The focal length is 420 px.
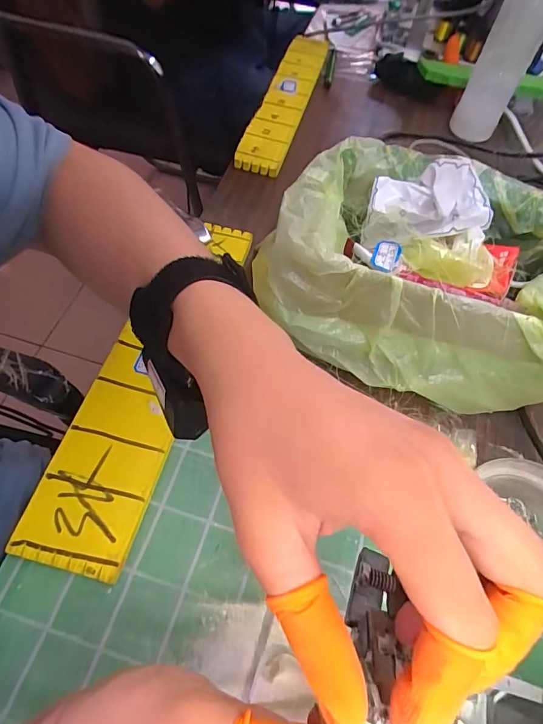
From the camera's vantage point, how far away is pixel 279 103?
1.909 feet

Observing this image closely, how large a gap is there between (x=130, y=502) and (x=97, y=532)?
0.029 m

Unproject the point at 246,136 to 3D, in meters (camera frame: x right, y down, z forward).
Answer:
(-0.033, -0.297, 0.550)

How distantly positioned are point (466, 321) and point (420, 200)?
0.125 meters

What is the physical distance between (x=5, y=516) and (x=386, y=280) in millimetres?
393

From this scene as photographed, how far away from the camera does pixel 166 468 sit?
33.5cm

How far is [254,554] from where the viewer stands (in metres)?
0.147

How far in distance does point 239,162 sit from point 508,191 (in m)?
0.318

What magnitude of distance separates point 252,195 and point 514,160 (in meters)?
0.358

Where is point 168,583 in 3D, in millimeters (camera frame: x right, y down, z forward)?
(-72, 156, 294)

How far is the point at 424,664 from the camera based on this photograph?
0.127m

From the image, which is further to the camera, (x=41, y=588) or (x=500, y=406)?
(x=500, y=406)

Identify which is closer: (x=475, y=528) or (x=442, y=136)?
(x=475, y=528)

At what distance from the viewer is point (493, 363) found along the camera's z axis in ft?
1.074

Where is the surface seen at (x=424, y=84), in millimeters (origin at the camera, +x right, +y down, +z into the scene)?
(220, -399, 601)

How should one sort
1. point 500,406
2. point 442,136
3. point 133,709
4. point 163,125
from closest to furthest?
point 133,709 → point 500,406 → point 442,136 → point 163,125

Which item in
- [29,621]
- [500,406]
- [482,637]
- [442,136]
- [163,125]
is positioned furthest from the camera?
[163,125]

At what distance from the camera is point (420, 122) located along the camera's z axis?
24.96 inches

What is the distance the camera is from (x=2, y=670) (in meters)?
0.265

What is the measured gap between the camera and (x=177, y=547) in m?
0.307

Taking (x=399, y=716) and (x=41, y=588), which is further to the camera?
(x=41, y=588)

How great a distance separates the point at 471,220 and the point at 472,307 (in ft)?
0.272

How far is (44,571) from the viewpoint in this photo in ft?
0.955
